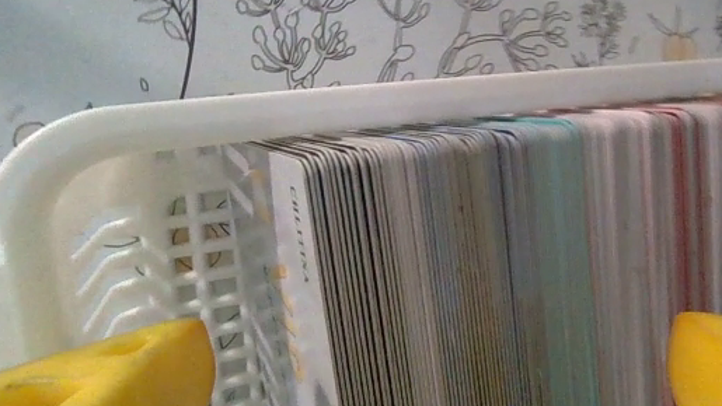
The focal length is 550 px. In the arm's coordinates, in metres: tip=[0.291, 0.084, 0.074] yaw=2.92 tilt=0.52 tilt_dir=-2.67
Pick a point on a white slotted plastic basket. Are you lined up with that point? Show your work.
White slotted plastic basket: pixel (108, 233)
Where the gripper would land: (428, 329)
Offset right in the image ≈ -0.057 m
Offset up in the image ≈ 0.010 m
Image right, in the arm's axes = (cos(yaw), sin(yaw)) = (cos(2.92), sin(2.92)) = (-0.976, 0.220)
Image up, in the arm's axes = (-sin(yaw), cos(yaw)) = (-0.220, -0.976)
Move = offset right · image right + offset up · image up = -0.057 · (-0.976, 0.220) + 0.010 · (-0.220, -0.976) = (0.053, -0.022) m
New position = tip + move = (0.291, 0.084) + (0.053, -0.022) = (0.344, 0.062) m
Distance to move = √(0.053² + (-0.022)²) = 0.057 m
Lined up (within 0.02 m)? 0.057 ≥ 0.02, so no
